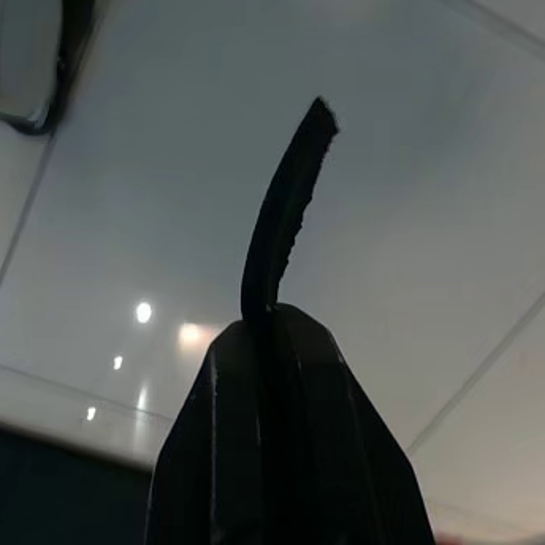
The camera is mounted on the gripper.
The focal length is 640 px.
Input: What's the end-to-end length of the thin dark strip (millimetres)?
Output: approx. 38 millimeters
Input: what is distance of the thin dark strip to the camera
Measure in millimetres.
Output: approx. 98 millimeters
